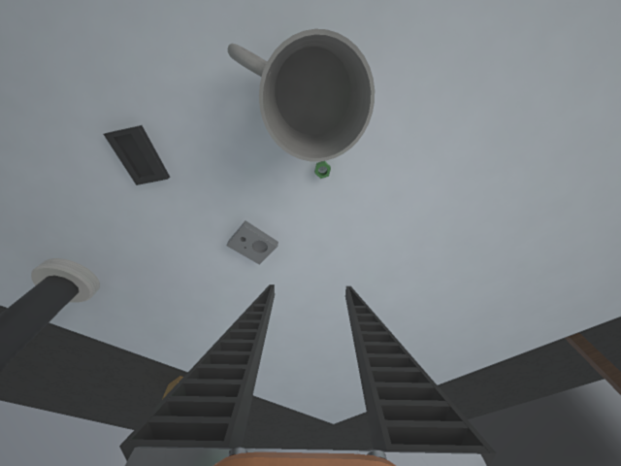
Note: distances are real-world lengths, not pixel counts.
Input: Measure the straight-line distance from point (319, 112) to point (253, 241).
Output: About 20 cm.
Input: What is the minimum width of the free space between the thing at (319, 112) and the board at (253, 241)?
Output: About 15 cm.
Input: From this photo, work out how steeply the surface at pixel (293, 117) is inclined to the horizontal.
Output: About 0 degrees.
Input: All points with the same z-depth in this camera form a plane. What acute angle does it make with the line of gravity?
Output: About 55 degrees.
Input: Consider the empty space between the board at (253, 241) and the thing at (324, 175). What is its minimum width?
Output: About 13 cm.
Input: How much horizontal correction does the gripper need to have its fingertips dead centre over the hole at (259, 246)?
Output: About 14 cm.
